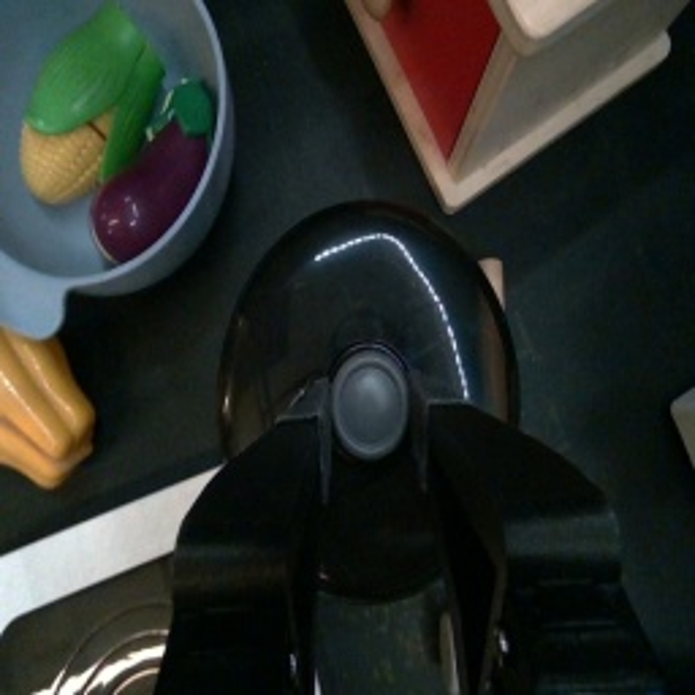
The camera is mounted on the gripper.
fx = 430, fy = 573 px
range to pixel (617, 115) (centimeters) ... 25
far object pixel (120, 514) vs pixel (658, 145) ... pixel (658, 145)
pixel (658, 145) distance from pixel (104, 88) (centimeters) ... 30
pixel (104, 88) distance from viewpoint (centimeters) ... 19
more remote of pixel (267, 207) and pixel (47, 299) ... pixel (267, 207)
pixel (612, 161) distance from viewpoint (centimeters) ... 25
